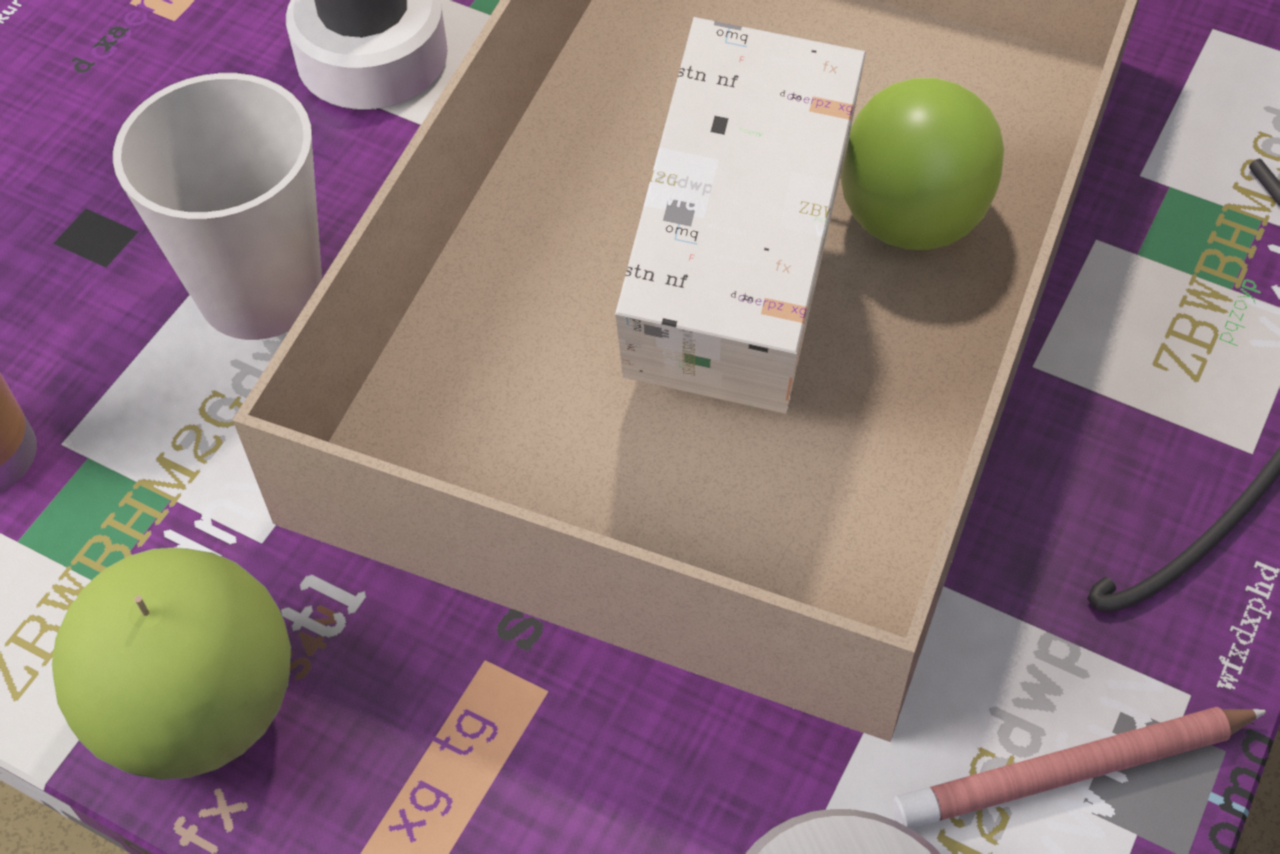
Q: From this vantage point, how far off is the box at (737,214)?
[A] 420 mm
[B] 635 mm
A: B
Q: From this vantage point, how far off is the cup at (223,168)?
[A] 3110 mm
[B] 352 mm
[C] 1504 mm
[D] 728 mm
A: D
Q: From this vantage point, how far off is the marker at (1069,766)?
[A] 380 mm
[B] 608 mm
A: B
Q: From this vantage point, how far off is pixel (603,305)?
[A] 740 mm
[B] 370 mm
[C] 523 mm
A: A
